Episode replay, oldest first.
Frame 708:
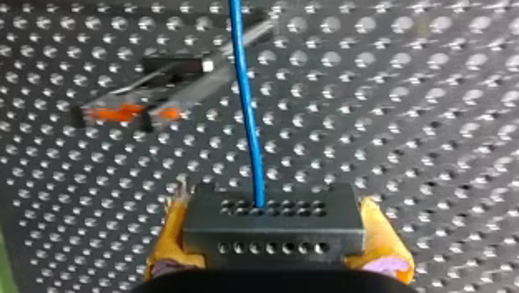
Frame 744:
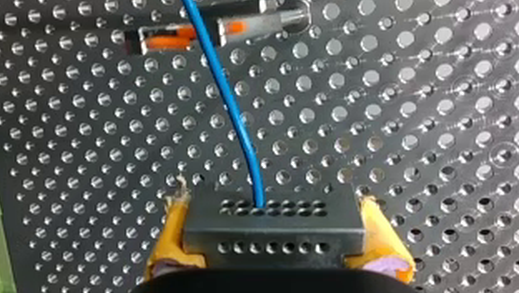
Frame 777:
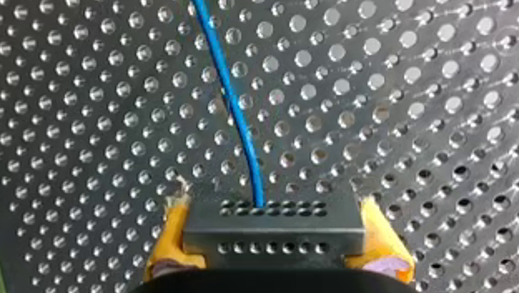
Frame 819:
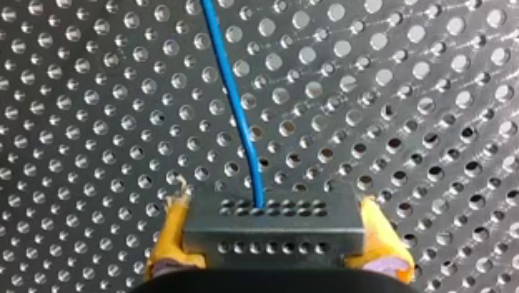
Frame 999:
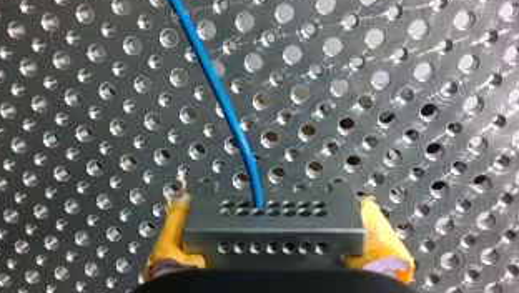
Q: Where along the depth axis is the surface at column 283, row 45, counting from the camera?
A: around 24.6 cm
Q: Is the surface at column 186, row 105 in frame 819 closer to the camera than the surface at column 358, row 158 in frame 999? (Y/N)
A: N
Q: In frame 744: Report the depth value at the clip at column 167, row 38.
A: around 14.7 cm
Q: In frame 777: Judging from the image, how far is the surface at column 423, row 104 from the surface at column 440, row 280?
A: around 11.1 cm
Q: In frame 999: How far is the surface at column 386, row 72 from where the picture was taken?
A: around 24.2 cm
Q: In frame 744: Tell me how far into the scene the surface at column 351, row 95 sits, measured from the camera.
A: around 30.0 cm
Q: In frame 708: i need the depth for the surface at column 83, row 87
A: around 36.1 cm
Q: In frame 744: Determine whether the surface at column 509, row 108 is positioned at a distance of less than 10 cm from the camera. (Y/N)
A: N
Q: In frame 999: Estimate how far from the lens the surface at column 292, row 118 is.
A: around 25.5 cm
